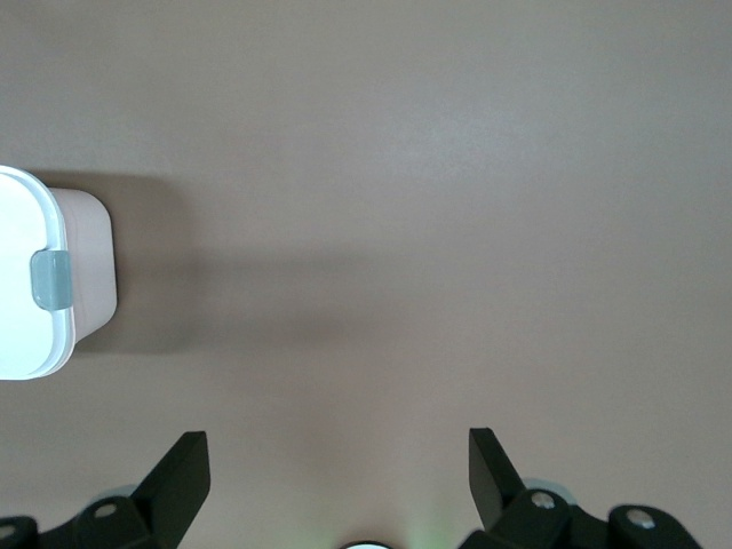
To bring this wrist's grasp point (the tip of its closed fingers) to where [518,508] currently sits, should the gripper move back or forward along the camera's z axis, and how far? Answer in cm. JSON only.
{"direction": "back", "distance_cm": 6.0}

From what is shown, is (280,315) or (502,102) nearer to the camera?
(502,102)

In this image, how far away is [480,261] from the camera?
2.003 ft

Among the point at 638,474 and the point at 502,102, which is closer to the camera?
the point at 502,102

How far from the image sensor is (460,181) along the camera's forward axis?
0.591 metres

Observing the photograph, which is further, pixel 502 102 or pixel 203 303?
pixel 203 303

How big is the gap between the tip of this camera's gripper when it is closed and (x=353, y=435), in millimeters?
536

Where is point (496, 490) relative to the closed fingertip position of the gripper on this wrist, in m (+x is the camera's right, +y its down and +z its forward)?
(0.045, -0.003, -0.047)

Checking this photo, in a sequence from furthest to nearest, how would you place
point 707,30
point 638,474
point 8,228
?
1. point 638,474
2. point 707,30
3. point 8,228

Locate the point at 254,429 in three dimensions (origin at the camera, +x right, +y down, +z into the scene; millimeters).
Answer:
(-174, 234, 674)

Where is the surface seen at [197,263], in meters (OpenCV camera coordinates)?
(-0.243, -0.018, 0.627)

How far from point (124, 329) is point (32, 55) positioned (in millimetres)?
387

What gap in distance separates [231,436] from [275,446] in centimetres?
6.9

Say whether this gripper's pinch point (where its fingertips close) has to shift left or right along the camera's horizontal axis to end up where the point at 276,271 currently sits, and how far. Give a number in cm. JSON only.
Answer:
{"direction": "left", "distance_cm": 11.9}

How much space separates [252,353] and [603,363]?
508mm

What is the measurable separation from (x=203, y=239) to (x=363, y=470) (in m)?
0.421

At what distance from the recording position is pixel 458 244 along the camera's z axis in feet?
1.992

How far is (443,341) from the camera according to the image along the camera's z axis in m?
0.635

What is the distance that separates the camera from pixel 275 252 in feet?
2.032

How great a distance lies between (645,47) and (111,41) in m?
0.685

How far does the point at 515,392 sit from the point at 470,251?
0.222 m

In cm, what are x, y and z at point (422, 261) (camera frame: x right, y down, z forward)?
(7.5, -2.1, 61.4)

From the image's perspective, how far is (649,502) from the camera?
67.0 cm

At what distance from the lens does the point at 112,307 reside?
0.621m

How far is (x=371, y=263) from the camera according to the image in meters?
0.617

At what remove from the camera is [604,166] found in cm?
57.9

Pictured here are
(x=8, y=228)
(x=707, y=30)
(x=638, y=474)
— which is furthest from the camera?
(x=638, y=474)
